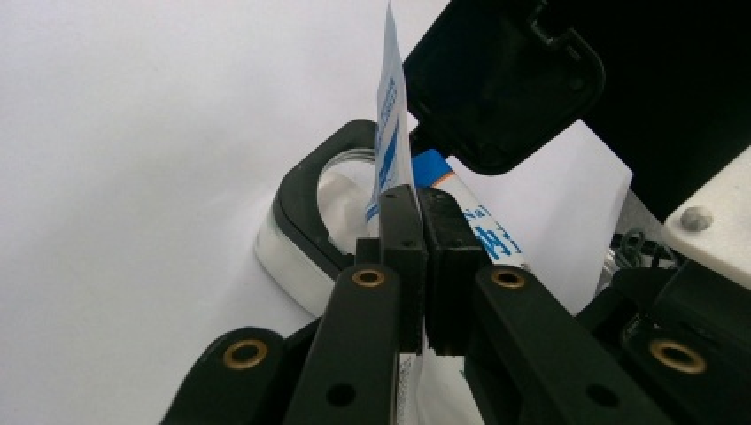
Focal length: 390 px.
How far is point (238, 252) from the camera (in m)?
0.222
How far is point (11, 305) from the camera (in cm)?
17.3
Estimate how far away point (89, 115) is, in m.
0.216
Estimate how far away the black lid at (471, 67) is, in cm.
17.3
